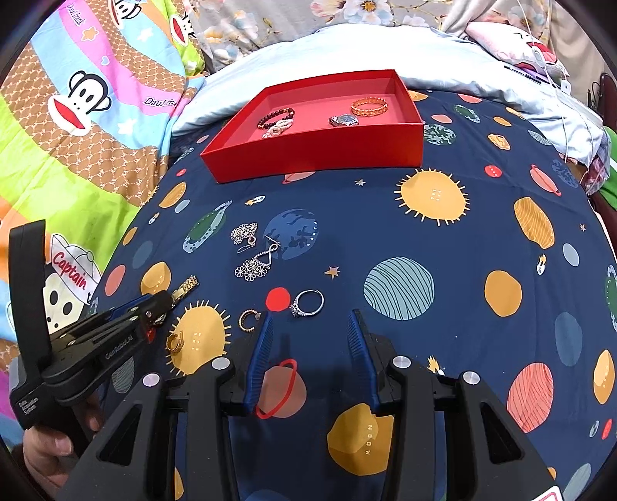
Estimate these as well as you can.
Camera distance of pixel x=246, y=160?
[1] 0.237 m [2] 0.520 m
1
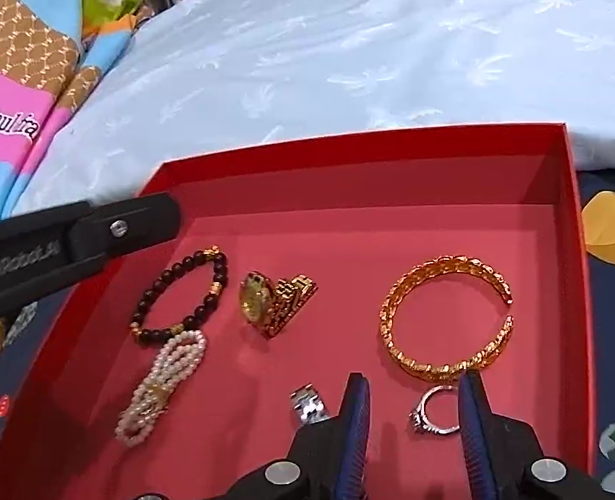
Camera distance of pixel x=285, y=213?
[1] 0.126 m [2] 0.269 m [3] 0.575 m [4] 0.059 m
2
